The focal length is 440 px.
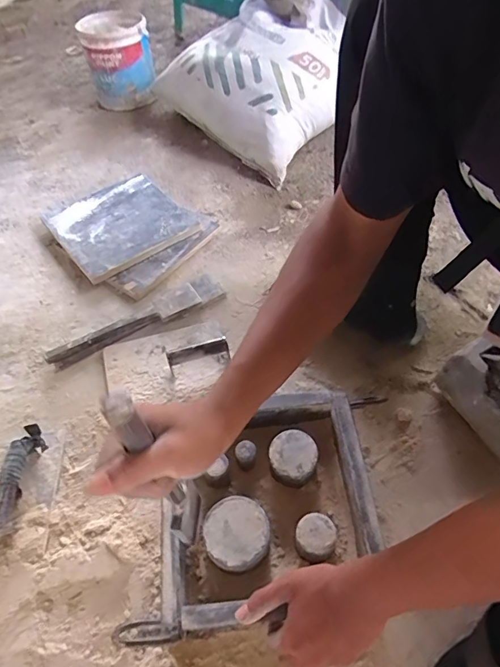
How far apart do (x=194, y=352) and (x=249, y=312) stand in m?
0.157

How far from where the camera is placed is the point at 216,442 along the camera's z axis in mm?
343

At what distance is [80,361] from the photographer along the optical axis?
748 millimetres

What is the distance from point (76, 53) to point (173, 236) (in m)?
1.053

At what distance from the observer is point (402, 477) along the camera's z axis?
0.628m

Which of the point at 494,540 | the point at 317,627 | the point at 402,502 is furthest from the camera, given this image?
the point at 402,502

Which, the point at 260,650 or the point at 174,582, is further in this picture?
the point at 260,650

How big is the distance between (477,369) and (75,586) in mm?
597

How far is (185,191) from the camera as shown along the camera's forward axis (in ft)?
3.376

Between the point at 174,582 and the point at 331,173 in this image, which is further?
the point at 331,173

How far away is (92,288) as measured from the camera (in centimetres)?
83.8

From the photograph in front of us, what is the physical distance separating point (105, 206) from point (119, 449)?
0.772 m

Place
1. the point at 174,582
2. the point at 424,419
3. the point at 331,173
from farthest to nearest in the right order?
the point at 331,173, the point at 424,419, the point at 174,582

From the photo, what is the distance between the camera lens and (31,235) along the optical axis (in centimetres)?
94.0

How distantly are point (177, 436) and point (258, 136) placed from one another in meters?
0.832

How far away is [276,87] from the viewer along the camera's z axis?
94.7 centimetres

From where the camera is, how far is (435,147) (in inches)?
13.90

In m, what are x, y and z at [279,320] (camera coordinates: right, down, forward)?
(0.027, -0.012, 0.404)

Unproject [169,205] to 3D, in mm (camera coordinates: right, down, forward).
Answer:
(-173, -277, 949)

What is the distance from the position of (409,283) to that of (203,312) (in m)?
0.354

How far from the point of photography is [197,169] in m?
1.074

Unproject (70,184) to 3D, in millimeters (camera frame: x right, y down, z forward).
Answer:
(-426, -353, 1041)

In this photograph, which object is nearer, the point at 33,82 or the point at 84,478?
the point at 84,478
